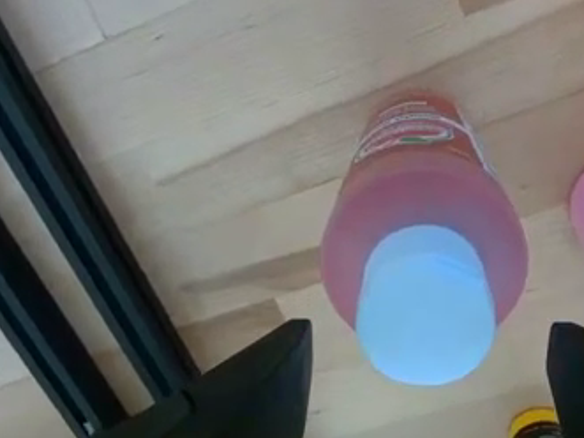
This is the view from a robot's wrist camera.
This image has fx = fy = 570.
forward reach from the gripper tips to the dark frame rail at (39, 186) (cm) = 15.4
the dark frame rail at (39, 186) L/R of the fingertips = left
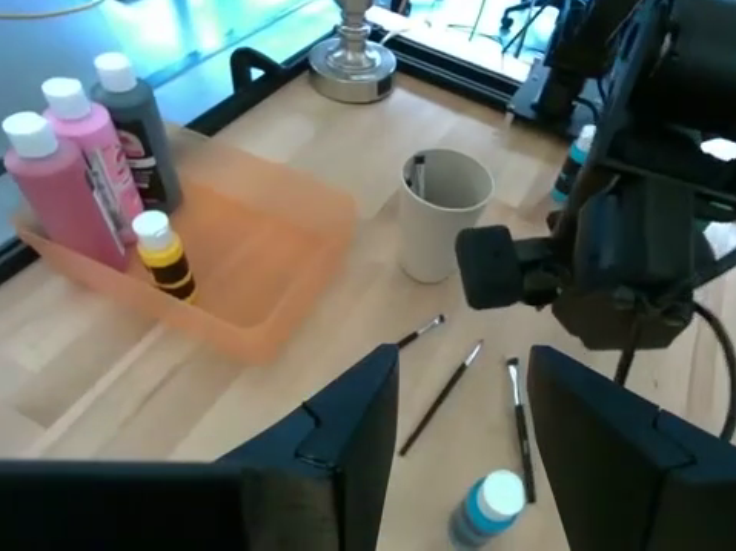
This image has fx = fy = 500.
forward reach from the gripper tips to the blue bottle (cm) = 14.0
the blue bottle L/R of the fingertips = right
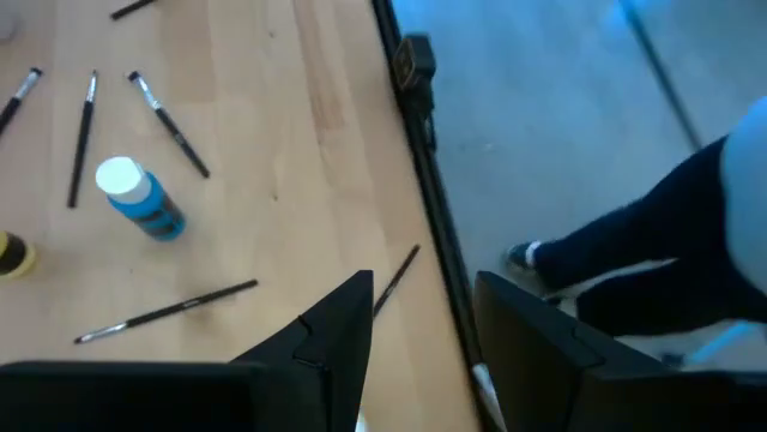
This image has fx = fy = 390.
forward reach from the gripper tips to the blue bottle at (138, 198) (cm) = 15.4
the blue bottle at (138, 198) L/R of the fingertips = left
